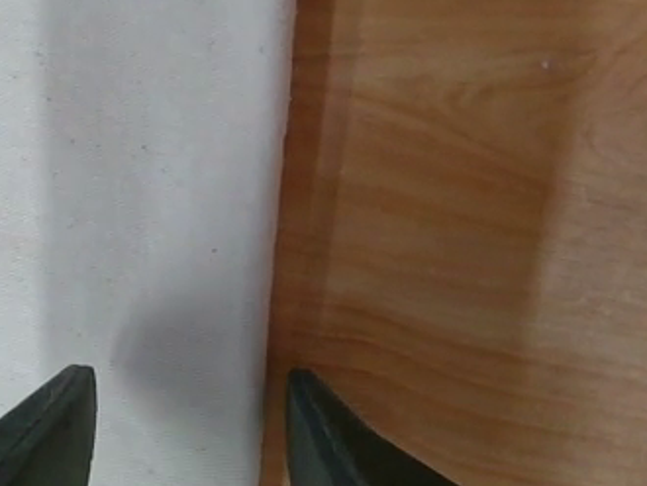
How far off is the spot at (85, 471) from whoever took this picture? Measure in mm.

Somewhere near 131 millimetres.

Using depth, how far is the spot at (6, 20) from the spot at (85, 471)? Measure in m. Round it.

They're about 0.09 metres apart.

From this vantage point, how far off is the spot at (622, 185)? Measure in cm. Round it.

Estimated at 13 centimetres.

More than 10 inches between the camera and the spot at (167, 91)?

No

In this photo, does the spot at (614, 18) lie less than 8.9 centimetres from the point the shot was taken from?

No

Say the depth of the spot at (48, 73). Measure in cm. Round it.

14 centimetres from the camera.

